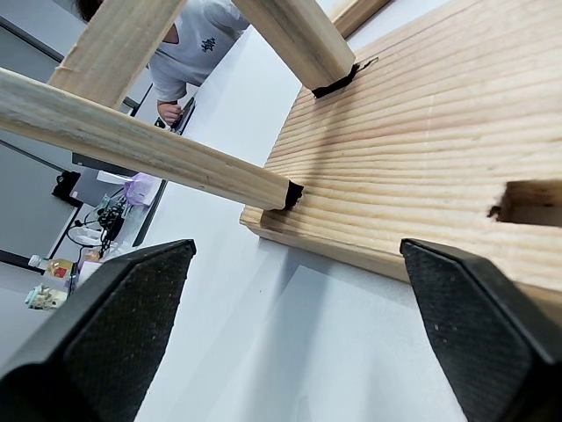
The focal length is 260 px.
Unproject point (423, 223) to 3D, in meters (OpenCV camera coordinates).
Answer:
(0.050, -0.002, 0.099)

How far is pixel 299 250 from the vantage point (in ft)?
0.592

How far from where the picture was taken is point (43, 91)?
0.103 m

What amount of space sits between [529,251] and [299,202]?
0.111m

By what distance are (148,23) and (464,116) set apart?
0.146m

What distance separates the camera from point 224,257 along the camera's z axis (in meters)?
0.262

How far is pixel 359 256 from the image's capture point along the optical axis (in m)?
0.123

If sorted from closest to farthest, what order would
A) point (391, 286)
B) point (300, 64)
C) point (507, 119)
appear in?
point (507, 119), point (391, 286), point (300, 64)

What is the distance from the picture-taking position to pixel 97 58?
118 millimetres

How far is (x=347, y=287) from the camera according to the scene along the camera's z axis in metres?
0.140

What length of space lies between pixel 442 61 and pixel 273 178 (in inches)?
3.94

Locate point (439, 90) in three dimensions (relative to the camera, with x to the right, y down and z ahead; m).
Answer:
(0.068, -0.063, 0.122)

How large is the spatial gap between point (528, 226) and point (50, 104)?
171mm

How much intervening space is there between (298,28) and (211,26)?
1.043 m

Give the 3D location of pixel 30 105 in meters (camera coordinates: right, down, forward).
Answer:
(-0.100, -0.047, 0.101)

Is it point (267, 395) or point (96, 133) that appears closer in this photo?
point (96, 133)

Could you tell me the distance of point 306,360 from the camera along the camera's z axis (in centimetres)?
13.8

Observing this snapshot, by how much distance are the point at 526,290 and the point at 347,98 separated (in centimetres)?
14.9

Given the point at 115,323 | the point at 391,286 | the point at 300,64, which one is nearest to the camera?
the point at 115,323

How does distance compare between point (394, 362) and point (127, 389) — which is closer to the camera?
point (127, 389)

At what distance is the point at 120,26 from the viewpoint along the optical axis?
4.75 inches

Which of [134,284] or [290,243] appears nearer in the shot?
[134,284]

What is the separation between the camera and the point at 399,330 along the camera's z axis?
11.1 centimetres
